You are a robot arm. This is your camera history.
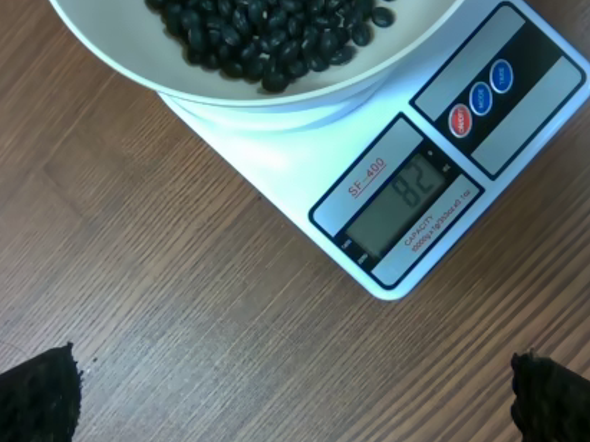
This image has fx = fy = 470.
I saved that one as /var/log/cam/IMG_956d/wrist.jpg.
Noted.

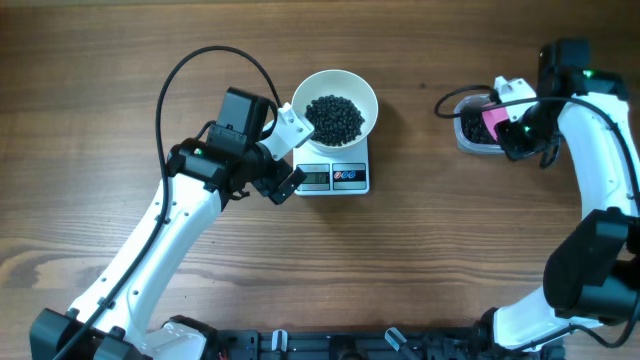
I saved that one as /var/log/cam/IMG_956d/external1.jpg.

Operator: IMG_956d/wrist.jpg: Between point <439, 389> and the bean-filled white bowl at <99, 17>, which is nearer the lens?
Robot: The bean-filled white bowl at <99, 17>.
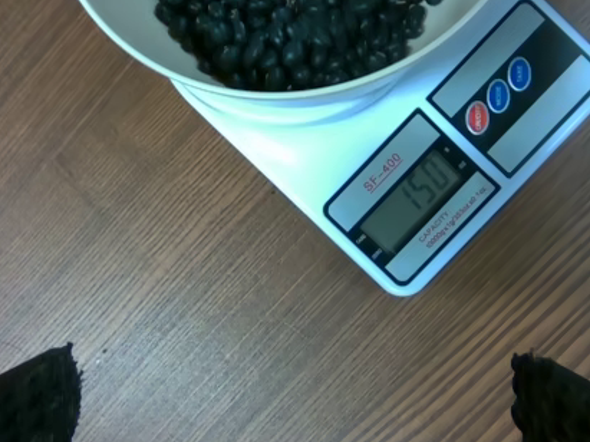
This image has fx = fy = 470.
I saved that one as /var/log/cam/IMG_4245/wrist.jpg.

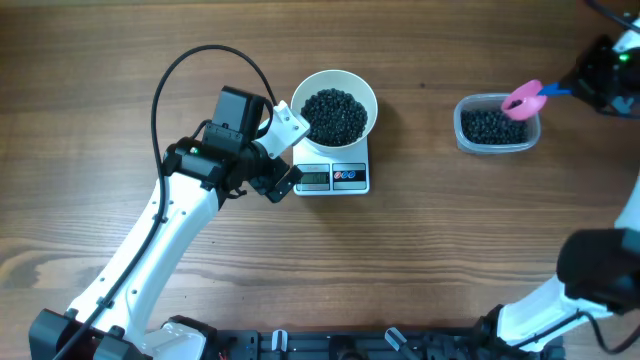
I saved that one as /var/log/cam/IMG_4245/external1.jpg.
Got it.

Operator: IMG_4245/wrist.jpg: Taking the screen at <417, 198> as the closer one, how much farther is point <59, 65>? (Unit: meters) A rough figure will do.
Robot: 0.05 m.
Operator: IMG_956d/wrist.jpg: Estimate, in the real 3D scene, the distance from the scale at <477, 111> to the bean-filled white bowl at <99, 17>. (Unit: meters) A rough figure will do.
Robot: 0.17 m.
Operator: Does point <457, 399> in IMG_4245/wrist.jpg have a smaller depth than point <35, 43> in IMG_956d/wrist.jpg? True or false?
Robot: True.
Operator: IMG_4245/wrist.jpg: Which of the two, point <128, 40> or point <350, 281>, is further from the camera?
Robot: Point <350, 281>.
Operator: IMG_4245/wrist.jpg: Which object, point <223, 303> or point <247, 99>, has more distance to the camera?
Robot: Point <223, 303>.
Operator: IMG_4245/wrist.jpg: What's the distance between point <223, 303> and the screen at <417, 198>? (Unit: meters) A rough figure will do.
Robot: 0.11 m.
